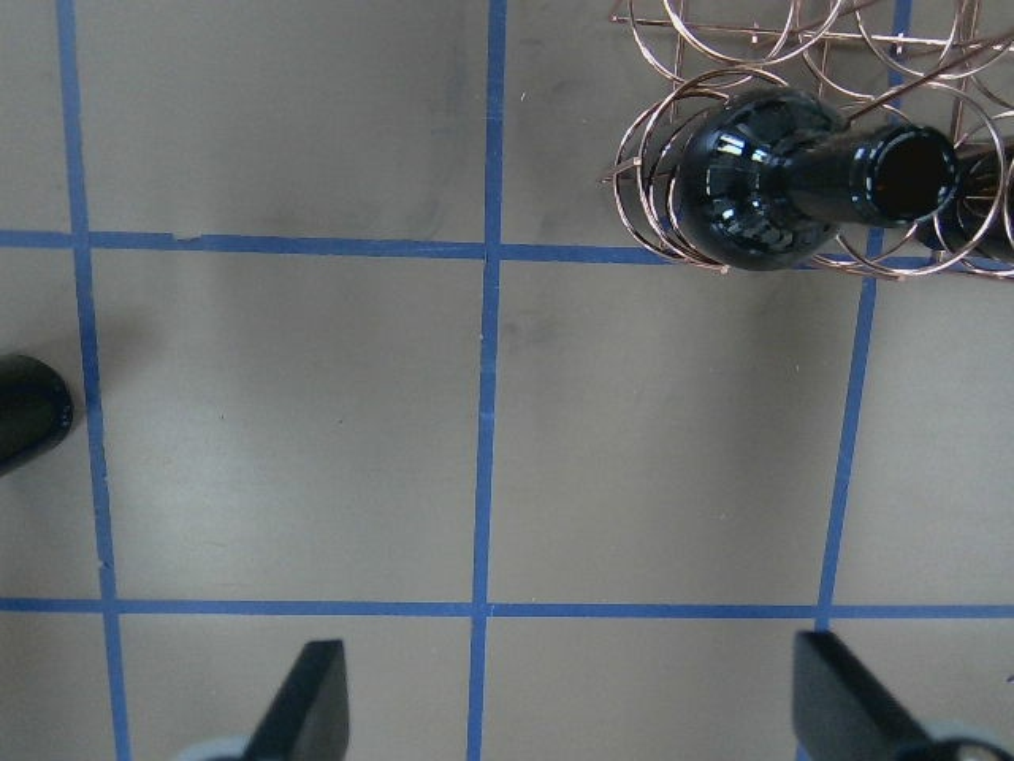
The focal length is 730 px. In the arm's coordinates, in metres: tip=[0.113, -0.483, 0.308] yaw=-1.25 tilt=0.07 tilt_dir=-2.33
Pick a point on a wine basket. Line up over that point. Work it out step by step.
Wine basket: at (843, 51)
Going straight down, the gripper lands at: (514, 397)
Offset right in the image ≈ 0.196 m
Offset up in the image ≈ 0.205 m
Image right, in the arm's axes = (cos(yaw), sin(yaw)) = (cos(-1.25), sin(-1.25)) = (0.315, -0.949)
Image up, in the arm's axes = (-sin(yaw), cos(yaw)) = (0.949, 0.315)
Move = offset right * image right + offset up * image up = 0.196 * (0.315, -0.949) + 0.205 * (0.949, 0.315) = (0.256, -0.121) m
Target = tip + move = (0.113, -0.483) + (0.256, -0.121) = (0.369, -0.604) m
Length of the move = sqrt(0.256^2 + (-0.121)^2) = 0.283 m
Lined up before the move (within 0.02 m)? 0.283 >= 0.02, so no
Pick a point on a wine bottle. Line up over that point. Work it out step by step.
Wine bottle: at (37, 408)
Going straight down, the gripper lands at: (514, 397)
Offset right in the image ≈ -0.274 m
Offset up in the image ≈ 0.006 m
Image right, in the arm's axes = (cos(yaw), sin(yaw)) = (cos(-1.25), sin(-1.25)) = (0.315, -0.949)
Image up, in the arm's axes = (-sin(yaw), cos(yaw)) = (0.949, 0.315)
Move = offset right * image right + offset up * image up = -0.274 * (0.315, -0.949) + 0.006 * (0.949, 0.315) = (-0.081, 0.262) m
Target = tip + move = (0.113, -0.483) + (-0.081, 0.262) = (0.032, -0.221) m
Length of the move = sqrt((-0.081)^2 + 0.262^2) = 0.274 m
Lined up before the move (within 0.02 m)? 0.274 >= 0.02, so no
